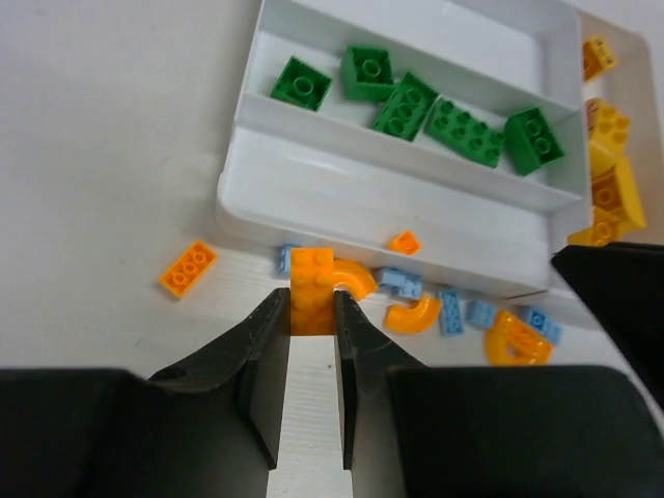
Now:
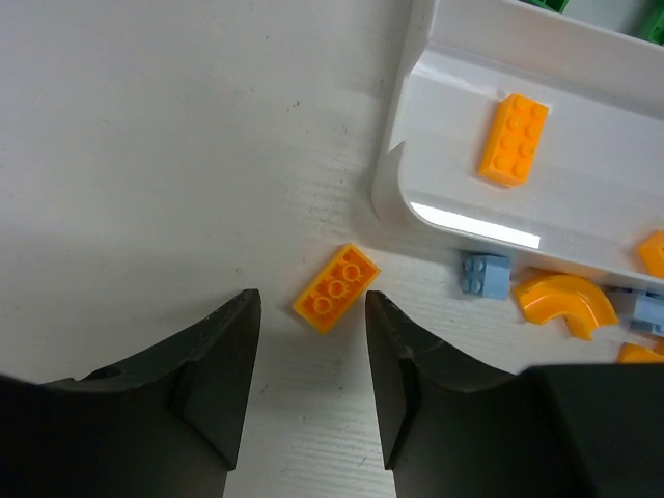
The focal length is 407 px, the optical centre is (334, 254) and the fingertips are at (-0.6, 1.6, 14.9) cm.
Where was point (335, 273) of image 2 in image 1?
[188, 259]
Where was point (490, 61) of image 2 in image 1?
[287, 138]
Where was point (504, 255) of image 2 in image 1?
[300, 244]
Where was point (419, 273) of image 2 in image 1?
[248, 260]
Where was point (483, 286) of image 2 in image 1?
[291, 265]
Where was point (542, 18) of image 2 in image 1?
[306, 115]
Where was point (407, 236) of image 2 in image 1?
[237, 236]
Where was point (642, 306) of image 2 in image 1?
[387, 276]
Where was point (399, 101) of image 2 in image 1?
[227, 156]
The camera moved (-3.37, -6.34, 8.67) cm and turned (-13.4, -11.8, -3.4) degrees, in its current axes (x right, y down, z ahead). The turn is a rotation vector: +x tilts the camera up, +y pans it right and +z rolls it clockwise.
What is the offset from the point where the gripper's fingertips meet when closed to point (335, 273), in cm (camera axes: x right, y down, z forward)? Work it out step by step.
Same point in image 1: (188, 259)
Lens distortion: small
Without the rotation = (188, 259) rotated by (13.4, 11.8, 3.4) degrees = (278, 158)
Parallax in y = 158 - 273 = -115 px
Pixels from centre = 158 - 254 = -96 px
Depth = (focal length * move down - pixels from centre * move ahead) / parallax = (407 * (-6.34) - (-96) * 8.67) / (-115) = (-2580.38 - (-832.32)) / (-115) = -1748.06 / (-115) = 15.2 cm
Right of the camera = (x - centre x) * depth / focal length = (335 - 334) * 15.2 / 407 = 0.0 cm
Down from the camera = (y - centre y) * depth / focal length = (273 - 254) * 15.2 / 407 = 0.7 cm
Offset = (right, down, depth) - fingertips = (0.0, 0.7, 15.2) - (-0.6, 1.6, 14.9) = (0.6, -0.9, 0.3) cm
If I closed now, would that point be between the fingertips? maybe
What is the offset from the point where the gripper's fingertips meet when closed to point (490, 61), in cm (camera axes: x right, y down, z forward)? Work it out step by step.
Same point in image 1: (287, 138)
Lens distortion: small
Without the rotation = (287, 138) rotated by (13.4, 11.8, 3.4) degrees = (382, 25)
Parallax in x = 382 - 490 = -108 px
Pixels from centre = 382 - 334 = 48 px
Depth = (focal length * move right - pixels from centre * move ahead) / parallax = (407 * (-3.37) - 48 * 8.67) / (-108) = (-1371.59 - 416.16) / (-108) = -1787.75 / (-108) = 16.6 cm
Right of the camera = (x - centre x) * depth / focal length = (490 - 334) * 16.6 / 407 = 6.4 cm
Down from the camera = (y - centre y) * depth / focal length = (61 - 254) * 16.6 / 407 = -7.9 cm
Offset = (right, down, depth) - fingertips = (6.4, -7.9, 16.6) - (-0.6, 1.6, 14.9) = (7.0, -9.5, 1.7) cm
If I closed now, would that point be between the fingertips? no
